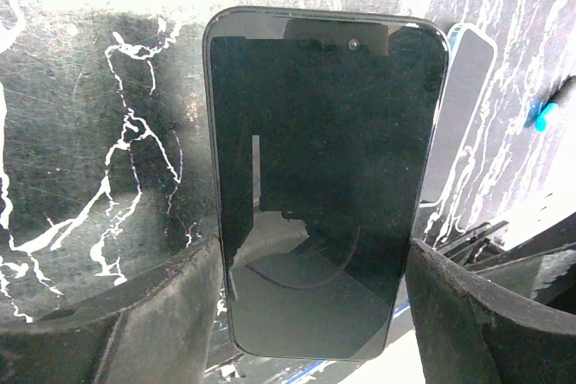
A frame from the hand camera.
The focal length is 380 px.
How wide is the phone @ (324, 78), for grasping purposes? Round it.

about 7 cm

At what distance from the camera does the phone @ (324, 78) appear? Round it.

about 11 cm

